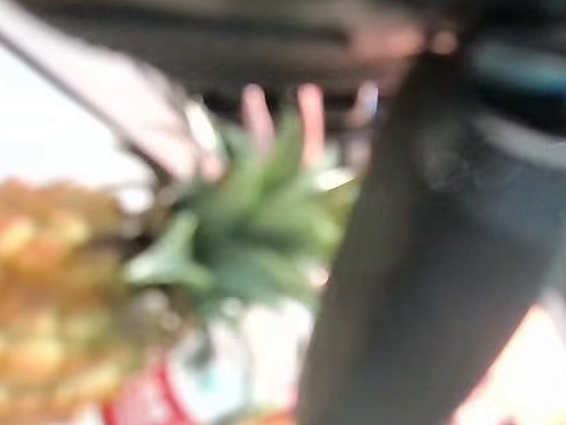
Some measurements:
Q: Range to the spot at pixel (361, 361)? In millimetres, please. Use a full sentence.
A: The z-distance from the camera to the spot at pixel (361, 361) is 68 mm.
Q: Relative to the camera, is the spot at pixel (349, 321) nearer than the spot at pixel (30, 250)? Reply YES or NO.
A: YES.
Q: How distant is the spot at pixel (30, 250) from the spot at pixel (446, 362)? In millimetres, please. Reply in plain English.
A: Straight-line distance, the spot at pixel (446, 362) to the spot at pixel (30, 250): 98 mm.
